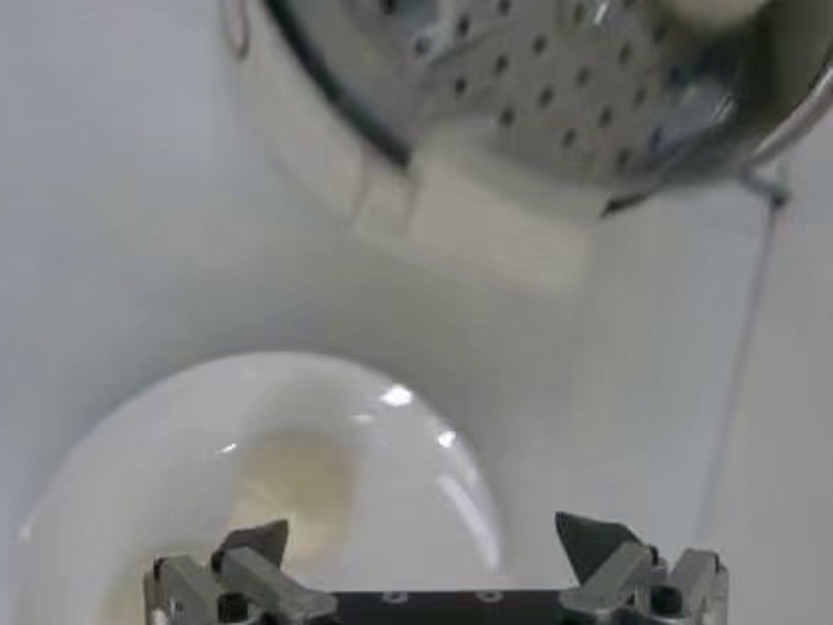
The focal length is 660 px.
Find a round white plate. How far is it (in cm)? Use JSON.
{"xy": [132, 500], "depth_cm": 40.2}
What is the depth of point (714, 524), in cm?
55.6
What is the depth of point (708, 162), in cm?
31.2
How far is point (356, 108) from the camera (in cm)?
29.1
